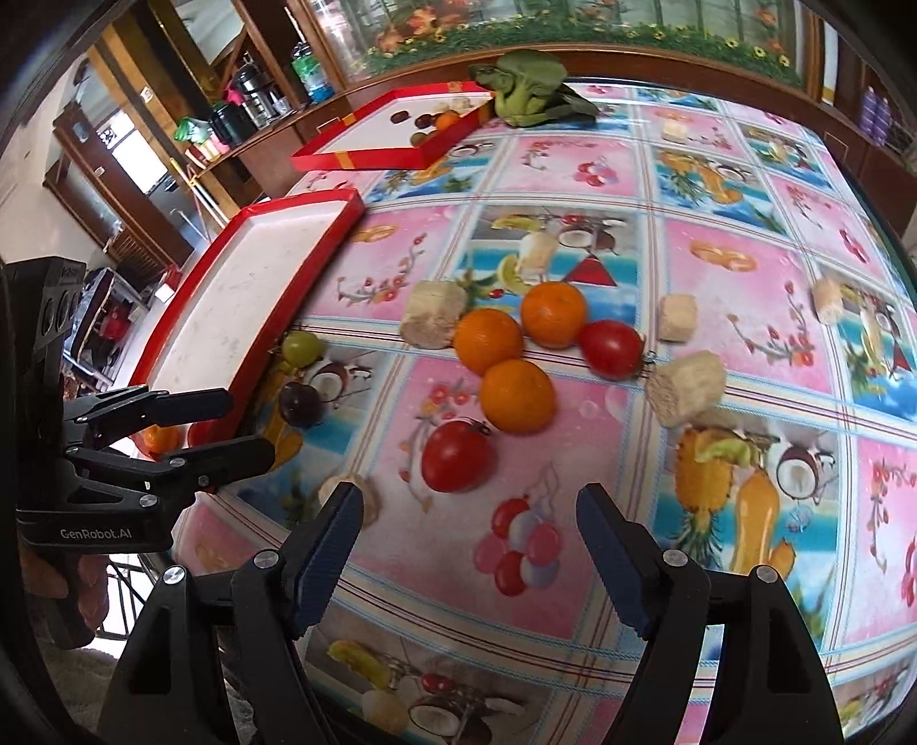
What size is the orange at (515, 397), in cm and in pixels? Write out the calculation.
Real span: about 3.5 cm
Opposite edges: (479, 405), (555, 389)
Span in pixels = sqrt((555 - 479)^2 + (405 - 389)^2) = 78 px
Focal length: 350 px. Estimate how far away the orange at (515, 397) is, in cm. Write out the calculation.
Depth = focal length * real span / span in pixels = 350 * 3.5 / 78 = 15.7 cm
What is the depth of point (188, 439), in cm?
19.6
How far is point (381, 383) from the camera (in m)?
0.21
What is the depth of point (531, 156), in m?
0.29
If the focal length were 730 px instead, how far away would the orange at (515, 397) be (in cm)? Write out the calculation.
Depth = focal length * real span / span in pixels = 730 * 3.5 / 78 = 32.8 cm
